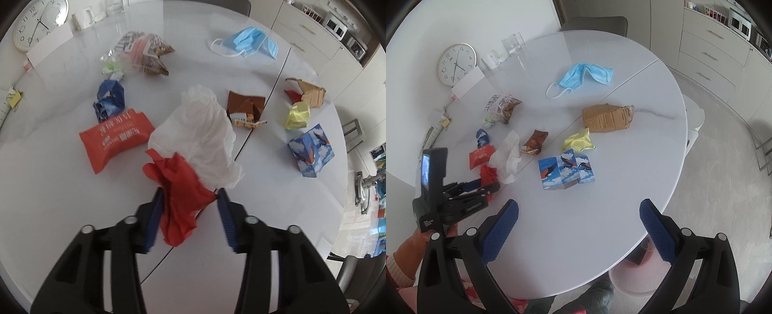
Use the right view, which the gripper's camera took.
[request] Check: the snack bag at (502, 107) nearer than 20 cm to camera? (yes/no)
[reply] no
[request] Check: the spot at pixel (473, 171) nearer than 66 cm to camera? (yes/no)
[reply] yes
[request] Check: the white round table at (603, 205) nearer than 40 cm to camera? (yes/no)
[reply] yes
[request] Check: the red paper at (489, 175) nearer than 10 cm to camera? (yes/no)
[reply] no
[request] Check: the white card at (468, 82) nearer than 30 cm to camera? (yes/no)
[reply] no
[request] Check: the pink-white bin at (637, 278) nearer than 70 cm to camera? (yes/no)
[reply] yes
